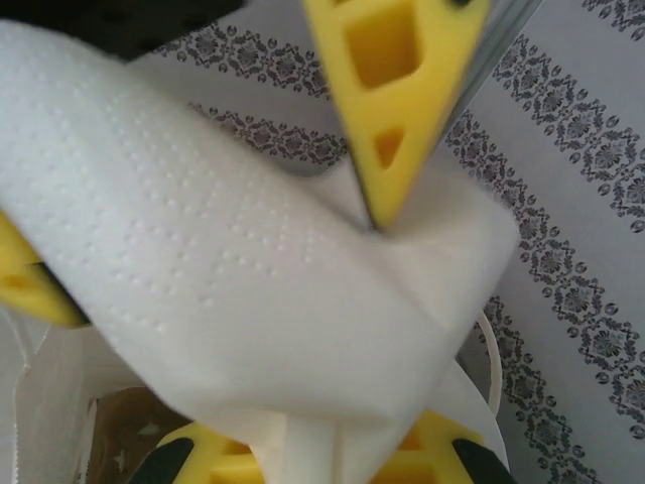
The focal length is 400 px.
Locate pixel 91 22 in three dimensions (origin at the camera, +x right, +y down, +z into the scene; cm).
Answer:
(-5.9, -5.7, 10.0)

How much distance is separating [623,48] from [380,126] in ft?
1.906

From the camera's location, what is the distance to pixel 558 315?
1.689ft

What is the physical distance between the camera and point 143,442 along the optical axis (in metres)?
0.383

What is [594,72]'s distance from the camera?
0.500 m

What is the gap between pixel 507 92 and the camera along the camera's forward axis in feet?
2.030

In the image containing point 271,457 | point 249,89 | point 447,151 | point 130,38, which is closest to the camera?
point 271,457

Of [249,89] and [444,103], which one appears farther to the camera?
[249,89]

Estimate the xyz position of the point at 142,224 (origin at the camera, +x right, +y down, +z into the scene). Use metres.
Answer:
(-0.023, -0.003, 0.050)

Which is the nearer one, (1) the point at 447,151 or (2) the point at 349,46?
(2) the point at 349,46

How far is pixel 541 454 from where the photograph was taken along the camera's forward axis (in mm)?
517

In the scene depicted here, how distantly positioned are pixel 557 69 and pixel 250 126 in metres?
0.471

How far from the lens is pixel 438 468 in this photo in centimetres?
5.7

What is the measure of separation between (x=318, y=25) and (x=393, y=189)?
0.028 m

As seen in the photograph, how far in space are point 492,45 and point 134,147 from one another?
716 mm

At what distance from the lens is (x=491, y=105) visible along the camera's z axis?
0.648 m

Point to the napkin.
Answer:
[232, 272]

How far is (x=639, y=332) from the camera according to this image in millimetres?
430
